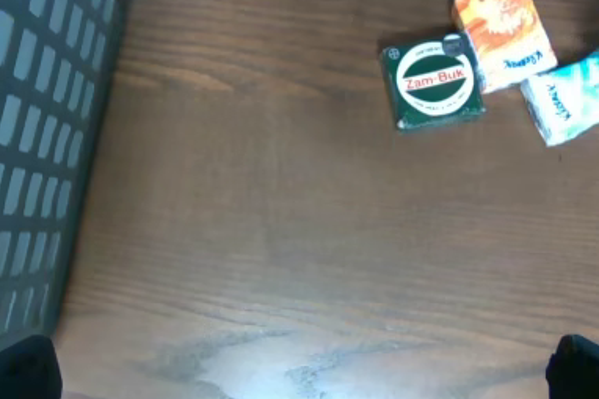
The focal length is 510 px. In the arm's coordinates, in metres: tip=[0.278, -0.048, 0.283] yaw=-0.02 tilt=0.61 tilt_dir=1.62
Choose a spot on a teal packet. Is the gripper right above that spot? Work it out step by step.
Teal packet: pixel (588, 91)
Going straight down, the gripper lands at: (314, 287)
Offset right in the picture ~ 0.191 m
Offset up in the picture ~ 0.138 m
Picture right, in the arm's axes = (cos(yaw), sin(yaw)) = (cos(-0.02), sin(-0.02)) = (1.000, -0.020)
Picture up, in the arm's axes = (-sin(yaw), cos(yaw)) = (0.020, 1.000)
Move = offset right * picture right + offset up * picture up = 0.191 * (1.000, -0.020) + 0.138 * (0.020, 1.000) = (0.194, 0.134) m
Goal = tip + move = (0.278, -0.048) + (0.194, 0.134) = (0.472, 0.086) m
Distance to move = sqrt(0.194**2 + 0.134**2) = 0.236 m
Lined up (within 0.02 m)? 0.236 >= 0.02, so no
